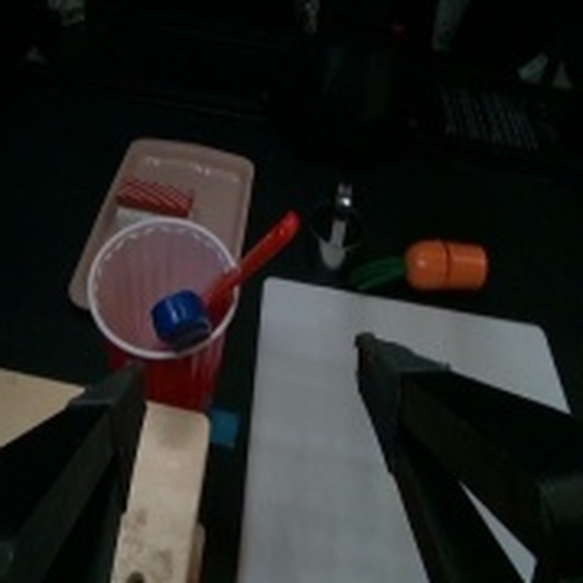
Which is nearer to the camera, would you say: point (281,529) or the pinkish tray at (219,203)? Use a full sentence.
Comparing point (281,529) with the pinkish tray at (219,203), the nearer to the camera is point (281,529).

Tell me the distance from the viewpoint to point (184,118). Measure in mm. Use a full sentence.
The camera is separated from point (184,118) by 592 mm.

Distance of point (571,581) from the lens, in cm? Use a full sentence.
The range from the camera to point (571,581) is 8 cm.

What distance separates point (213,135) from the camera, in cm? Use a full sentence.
Point (213,135) has a depth from the camera of 58 cm.

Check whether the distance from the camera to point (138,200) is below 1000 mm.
yes

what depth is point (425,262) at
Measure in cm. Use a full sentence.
Point (425,262) lies at roughly 47 cm from the camera.

